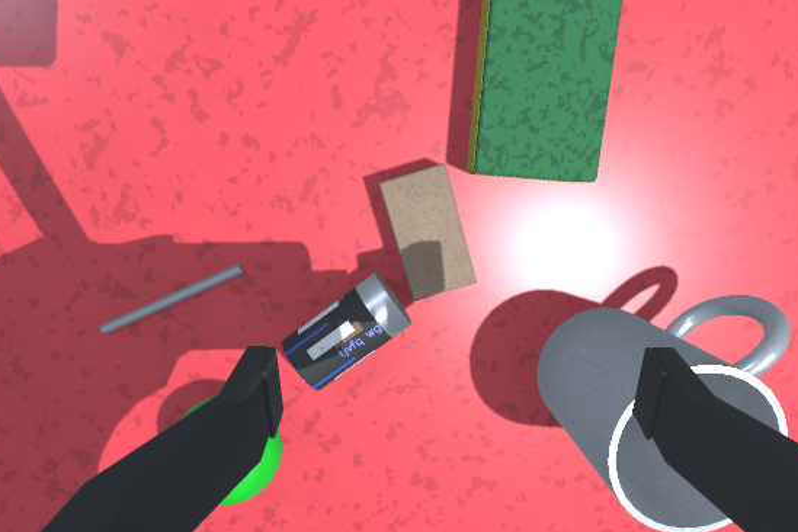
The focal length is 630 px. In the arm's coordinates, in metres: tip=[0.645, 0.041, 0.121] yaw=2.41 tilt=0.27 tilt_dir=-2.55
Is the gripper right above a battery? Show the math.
Battery: pixel (346, 332)
Where the gripper would land: (422, 296)
Error right in the picture: about -0.039 m
Error up in the picture: about -0.016 m
Picture right, in the arm's axes = (cos(yaw), sin(yaw)) = (cos(2.41), sin(2.41)) = (-0.744, 0.668)
Picture up, in the arm's axes = (-sin(yaw), cos(yaw)) = (-0.668, -0.744)
Move = error right * picture right + error up * picture up = -0.039 * (-0.744, 0.668) + (-0.016) * (-0.668, -0.744) = (0.040, -0.014) m
Goal = tip + move = (0.645, 0.041) + (0.040, -0.014) = (0.685, 0.027) m
Length of the move = sqrt(0.040^2 + (-0.014)^2) = 0.042 m
Lined up (within 0.02 m)? 0.042 >= 0.02, so no
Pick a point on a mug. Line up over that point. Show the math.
Mug: pixel (603, 390)
Where the gripper would land: (422, 296)
Error right in the picture: about 0.072 m
Error up in the picture: about -0.029 m
Picture right, in the arm's axes = (cos(yaw), sin(yaw)) = (cos(2.41), sin(2.41)) = (-0.744, 0.668)
Picture up, in the arm's axes = (-sin(yaw), cos(yaw)) = (-0.668, -0.744)
Move = error right * picture right + error up * picture up = 0.072 * (-0.744, 0.668) + (-0.029) * (-0.668, -0.744) = (-0.034, 0.070) m
Goal = tip + move = (0.645, 0.041) + (-0.034, 0.070) = (0.611, 0.111) m
Length of the move = sqrt((-0.034)^2 + 0.070^2) = 0.078 m
Lined up already (within 0.02 m)? 0.078 >= 0.02, so no
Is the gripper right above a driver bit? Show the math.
Driver bit: pixel (170, 298)
Where the gripper would land: (422, 296)
Error right in the picture: about -0.133 m
Error up in the picture: about -0.003 m
Picture right, in the arm's axes = (cos(yaw), sin(yaw)) = (cos(2.41), sin(2.41)) = (-0.744, 0.668)
Picture up, in the arm's axes = (-sin(yaw), cos(yaw)) = (-0.668, -0.744)
Move = error right * picture right + error up * picture up = -0.133 * (-0.744, 0.668) + (-0.003) * (-0.668, -0.744) = (0.101, -0.087) m
Goal = tip + move = (0.645, 0.041) + (0.101, -0.087) = (0.746, -0.046) m
Length of the move = sqrt(0.101^2 + (-0.087)^2) = 0.133 m
Lined up (within 0.02 m)? 0.133 >= 0.02, so no
